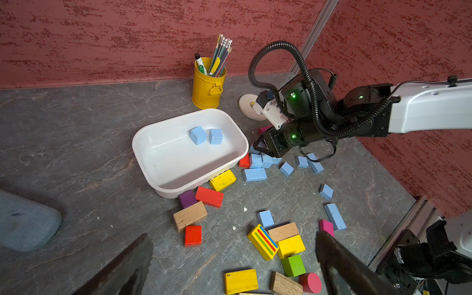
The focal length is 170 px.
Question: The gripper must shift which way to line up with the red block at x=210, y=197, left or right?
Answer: left

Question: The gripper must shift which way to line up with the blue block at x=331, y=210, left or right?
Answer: right

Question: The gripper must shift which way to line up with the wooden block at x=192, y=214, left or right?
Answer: left

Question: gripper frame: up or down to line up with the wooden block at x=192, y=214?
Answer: down

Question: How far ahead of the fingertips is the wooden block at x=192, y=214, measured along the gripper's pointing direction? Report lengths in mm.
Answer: 171 millimetres

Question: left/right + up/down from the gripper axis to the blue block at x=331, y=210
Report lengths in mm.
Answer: 259 millimetres to the right, 252 millimetres down

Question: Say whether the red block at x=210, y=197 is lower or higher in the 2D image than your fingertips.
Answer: higher

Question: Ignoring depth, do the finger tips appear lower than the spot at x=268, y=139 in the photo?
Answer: yes

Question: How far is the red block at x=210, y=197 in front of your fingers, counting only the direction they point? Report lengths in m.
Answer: 0.218 metres

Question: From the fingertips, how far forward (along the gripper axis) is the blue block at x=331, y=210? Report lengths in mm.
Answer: 256 millimetres

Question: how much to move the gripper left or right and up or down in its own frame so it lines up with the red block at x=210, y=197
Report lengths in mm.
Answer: 52 millimetres to the left, 173 millimetres down

